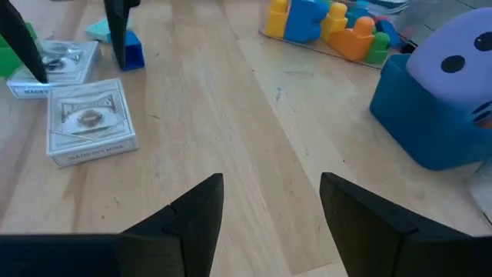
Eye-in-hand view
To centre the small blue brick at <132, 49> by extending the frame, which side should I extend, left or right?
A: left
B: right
A: left

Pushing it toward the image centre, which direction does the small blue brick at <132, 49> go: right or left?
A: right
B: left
A: right

